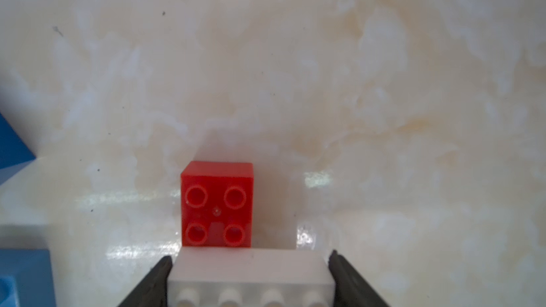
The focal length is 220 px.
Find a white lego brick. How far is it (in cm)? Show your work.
Pixel: (249, 299)
Opposite edges: (167, 299), (333, 299)
Apparent size = 333 - 167 = 166 px
Real size ~ 5.8 cm
Distance from the camera = focal length * real size / apparent size = 220 * 5.8 / 166 = 7.7 cm
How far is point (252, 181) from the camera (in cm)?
9.6
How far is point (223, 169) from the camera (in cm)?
10.5
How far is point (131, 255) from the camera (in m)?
0.123
